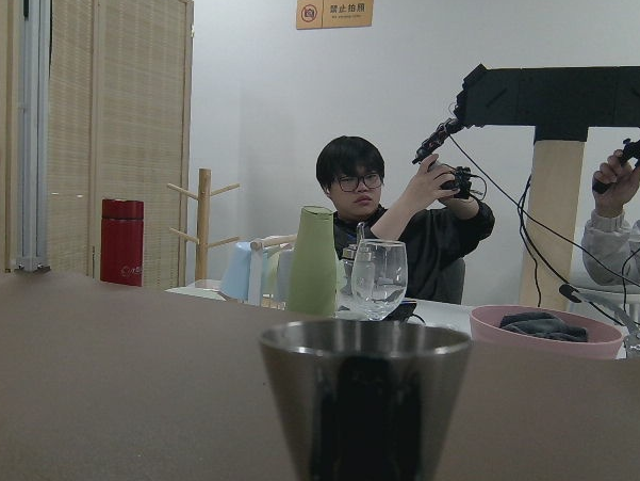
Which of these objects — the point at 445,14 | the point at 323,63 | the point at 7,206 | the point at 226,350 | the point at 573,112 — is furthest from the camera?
the point at 323,63

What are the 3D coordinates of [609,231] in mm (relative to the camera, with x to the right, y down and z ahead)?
(669, -20, 1149)

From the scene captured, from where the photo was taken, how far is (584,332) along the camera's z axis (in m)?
0.690

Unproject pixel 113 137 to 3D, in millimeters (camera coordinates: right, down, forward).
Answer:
(-679, -339, 1624)

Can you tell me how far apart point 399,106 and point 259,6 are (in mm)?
930

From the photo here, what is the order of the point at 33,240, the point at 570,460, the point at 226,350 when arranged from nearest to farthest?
the point at 570,460, the point at 226,350, the point at 33,240

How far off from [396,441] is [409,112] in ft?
7.883

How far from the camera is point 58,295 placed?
2.093 feet

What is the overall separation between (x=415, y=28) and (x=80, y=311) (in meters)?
2.235

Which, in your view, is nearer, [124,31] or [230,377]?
[230,377]

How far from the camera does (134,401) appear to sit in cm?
35.1

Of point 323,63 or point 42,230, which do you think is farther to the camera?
point 323,63

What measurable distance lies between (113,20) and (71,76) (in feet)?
0.914

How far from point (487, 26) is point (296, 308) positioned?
2080mm

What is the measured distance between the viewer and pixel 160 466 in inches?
10.76

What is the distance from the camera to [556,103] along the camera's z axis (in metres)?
1.042

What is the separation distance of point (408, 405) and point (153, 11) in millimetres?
1873

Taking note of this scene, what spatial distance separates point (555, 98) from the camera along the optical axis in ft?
3.414

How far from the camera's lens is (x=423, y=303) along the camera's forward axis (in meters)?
1.204

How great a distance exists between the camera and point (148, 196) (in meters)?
1.778

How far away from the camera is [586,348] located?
1.960ft

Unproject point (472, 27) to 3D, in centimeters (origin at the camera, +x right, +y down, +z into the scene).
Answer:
(70.2, -98.2, 229.9)
